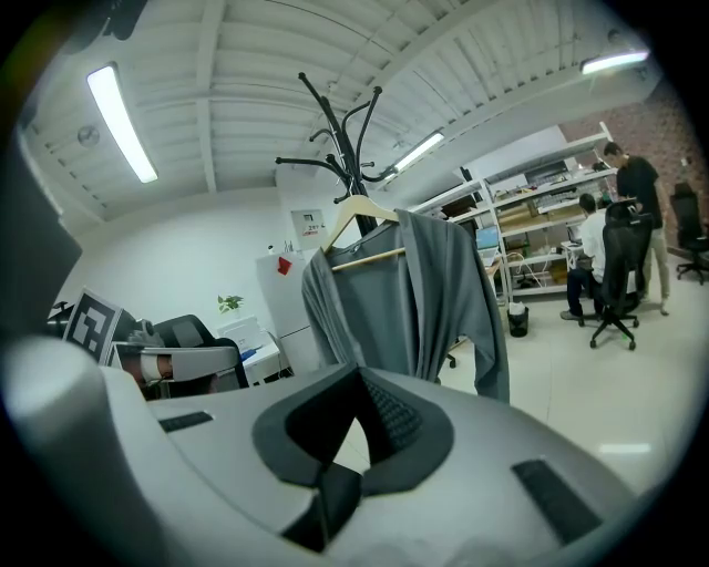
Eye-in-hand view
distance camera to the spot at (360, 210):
0.37 meters
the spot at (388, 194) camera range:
3.68 meters
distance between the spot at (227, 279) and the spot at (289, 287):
0.83 meters
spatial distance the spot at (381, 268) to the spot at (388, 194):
3.94 meters
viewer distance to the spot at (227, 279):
1.69 meters
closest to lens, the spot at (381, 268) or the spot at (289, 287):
the spot at (381, 268)
